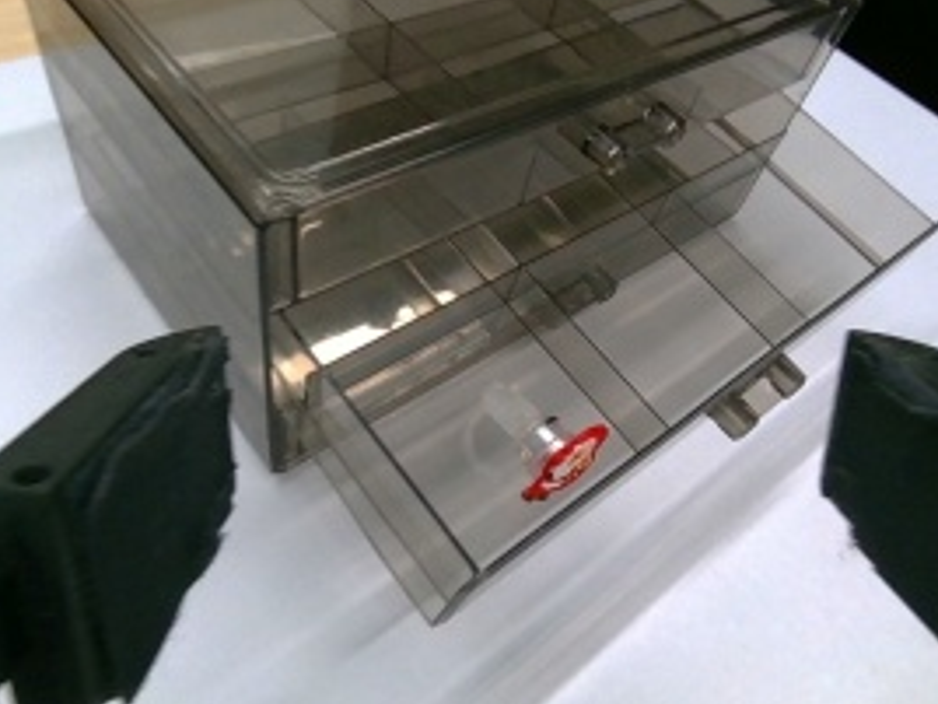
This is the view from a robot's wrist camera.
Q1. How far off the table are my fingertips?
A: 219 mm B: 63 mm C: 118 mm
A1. C

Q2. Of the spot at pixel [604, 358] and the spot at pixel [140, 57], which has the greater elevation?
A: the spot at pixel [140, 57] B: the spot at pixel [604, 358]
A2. A

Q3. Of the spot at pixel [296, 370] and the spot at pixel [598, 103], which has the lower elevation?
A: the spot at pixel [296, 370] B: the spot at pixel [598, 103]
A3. A

